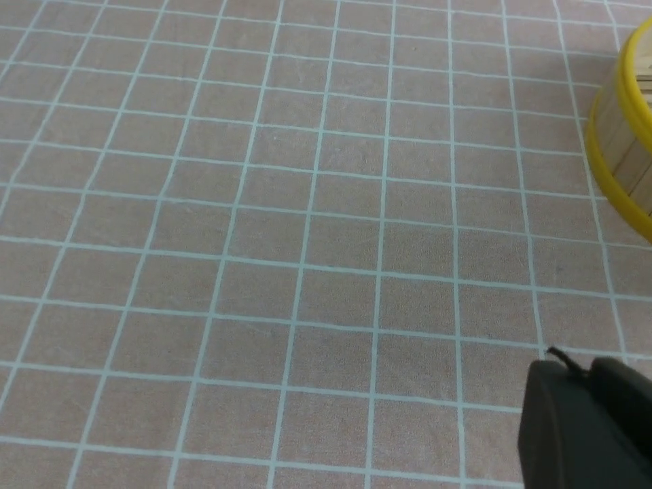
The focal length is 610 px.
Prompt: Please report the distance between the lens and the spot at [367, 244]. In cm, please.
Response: Its depth is about 38.7 centimeters.

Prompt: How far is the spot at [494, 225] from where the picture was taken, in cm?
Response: It's roughly 39.9 centimeters from the lens.

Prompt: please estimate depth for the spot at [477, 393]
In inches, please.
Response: The camera is 13.0 inches from the spot at [477, 393].

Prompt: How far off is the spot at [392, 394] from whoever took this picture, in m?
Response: It's about 0.329 meters away.

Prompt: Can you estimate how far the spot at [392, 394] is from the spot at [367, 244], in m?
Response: Best guess: 0.100 meters.

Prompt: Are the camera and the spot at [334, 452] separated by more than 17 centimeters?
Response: Yes

